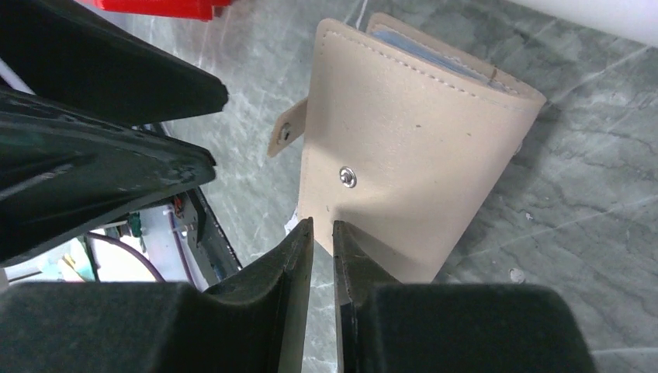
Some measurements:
**How much space is there between your fingertips and the card holder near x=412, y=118?
1. 7.5 inches
2. 2.6 inches
3. 4.4 inches**
2. 2.6 inches

